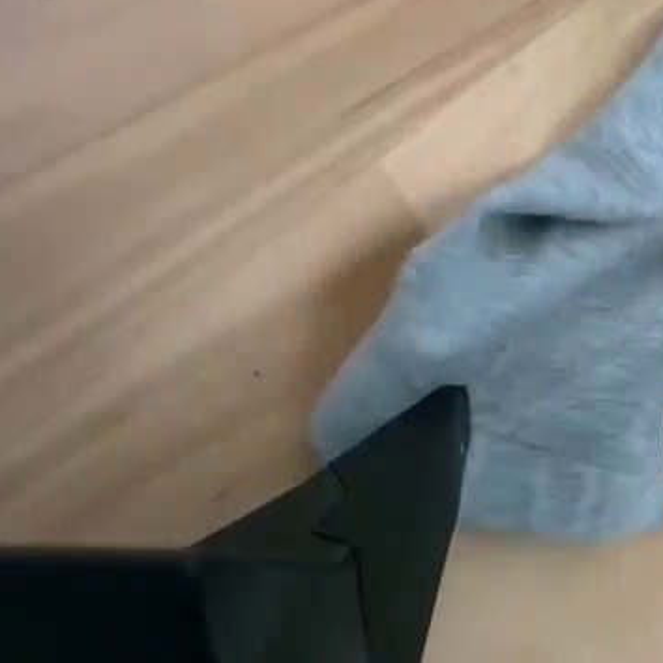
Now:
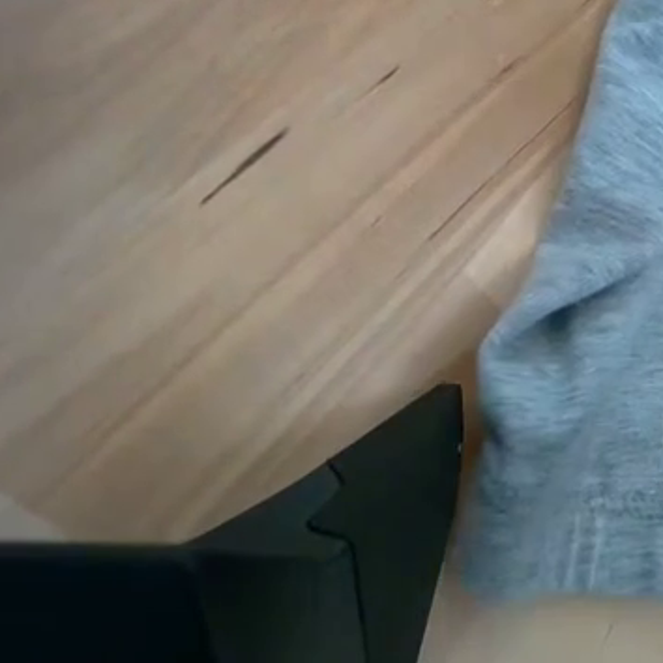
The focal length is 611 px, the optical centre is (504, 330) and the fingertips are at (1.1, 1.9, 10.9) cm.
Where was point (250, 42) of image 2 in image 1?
out of view
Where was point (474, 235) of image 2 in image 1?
[408, 117]
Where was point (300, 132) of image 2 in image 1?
out of view
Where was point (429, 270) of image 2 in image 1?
[343, 146]
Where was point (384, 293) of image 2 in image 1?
[278, 162]
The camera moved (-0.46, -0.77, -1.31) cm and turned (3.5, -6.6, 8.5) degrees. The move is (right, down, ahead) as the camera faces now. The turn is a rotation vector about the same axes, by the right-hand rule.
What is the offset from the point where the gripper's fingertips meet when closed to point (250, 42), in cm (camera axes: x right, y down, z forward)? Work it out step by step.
In image 1: out of view, so can't triangulate
Depth by eye ≈ 10.0 cm
Right of the camera = (x - centre x) * depth / focal length = (250 - 504) * 10.0 / 611 = -4.2 cm
Down from the camera = (y - centre y) * depth / focal length = (42 - 330) * 10.0 / 611 = -4.7 cm
From the fingertips = (right, down, depth) - fingertips = (-4.2, -4.7, 10.0) - (1.1, 1.9, 10.9) = (-5.3, -6.6, -0.9) cm
Between the fingers? no
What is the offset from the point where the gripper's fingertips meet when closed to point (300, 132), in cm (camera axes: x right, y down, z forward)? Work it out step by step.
In image 1: out of view, so can't triangulate
Depth by eye ≈ 10.3 cm
Right of the camera = (x - centre x) * depth / focal length = (300 - 504) * 10.3 / 611 = -3.4 cm
Down from the camera = (y - centre y) * depth / focal length = (132 - 330) * 10.3 / 611 = -3.3 cm
From the fingertips = (right, down, depth) - fingertips = (-3.4, -3.3, 10.3) - (1.1, 1.9, 10.9) = (-4.5, -5.2, -0.6) cm
Between the fingers? no
